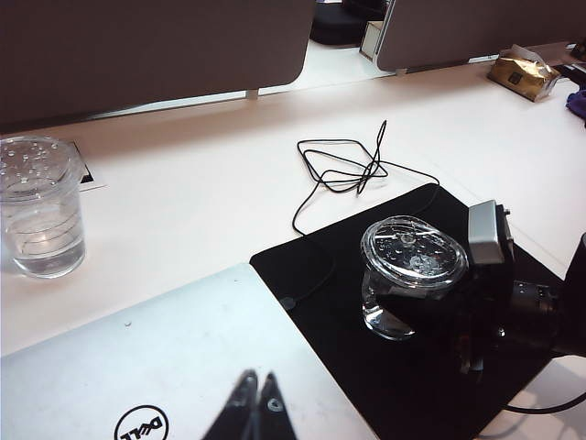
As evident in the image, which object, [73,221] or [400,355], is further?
[400,355]

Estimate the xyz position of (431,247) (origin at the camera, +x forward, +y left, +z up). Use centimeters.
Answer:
(39.5, -12.4, -2.5)

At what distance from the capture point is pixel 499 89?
41.04 inches

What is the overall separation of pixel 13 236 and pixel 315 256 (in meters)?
0.314

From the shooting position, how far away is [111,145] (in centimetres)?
61.0

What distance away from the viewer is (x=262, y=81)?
2.486 feet

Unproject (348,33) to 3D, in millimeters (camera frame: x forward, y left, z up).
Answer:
(1048, -120, 471)

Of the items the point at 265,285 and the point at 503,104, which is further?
the point at 503,104

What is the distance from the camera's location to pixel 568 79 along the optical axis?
1.203 metres

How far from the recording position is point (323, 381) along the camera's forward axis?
389 mm

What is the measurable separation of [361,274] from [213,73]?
418 mm

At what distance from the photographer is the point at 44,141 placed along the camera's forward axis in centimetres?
39.5

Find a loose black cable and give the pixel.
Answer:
(342, 173)

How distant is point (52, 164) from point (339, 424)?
1.136 feet

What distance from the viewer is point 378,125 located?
0.799 metres

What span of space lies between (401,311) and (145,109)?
53.6 centimetres

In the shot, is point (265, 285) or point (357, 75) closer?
point (265, 285)

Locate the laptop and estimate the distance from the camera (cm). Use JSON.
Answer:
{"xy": [138, 358], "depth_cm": 37.2}

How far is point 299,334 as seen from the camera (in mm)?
420

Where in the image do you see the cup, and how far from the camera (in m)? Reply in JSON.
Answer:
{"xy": [414, 258], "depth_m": 0.385}
